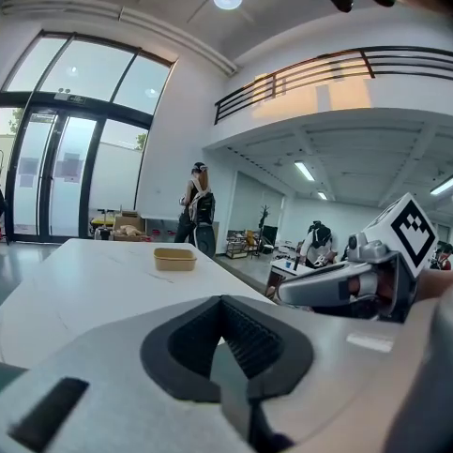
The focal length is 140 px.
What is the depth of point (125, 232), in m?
1.884
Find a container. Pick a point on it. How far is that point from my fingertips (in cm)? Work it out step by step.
Where the fingertips would meet: pixel (226, 294), depth ≈ 11.0 cm
Container: pixel (174, 259), depth ≈ 49.7 cm
Ahead = object depth - fingertip depth = 49.7 - 11.0 = 38.7 cm
Right of the fingertips ≈ -15.9 cm
Down from the fingertips ≈ 5.7 cm
Distance = sqrt(ahead^2 + right^2 + down^2) = sqrt(38.7^2 + (-15.9)^2 + 5.7^2) = 42.2 cm
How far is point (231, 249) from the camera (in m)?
4.157
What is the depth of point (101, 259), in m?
0.458
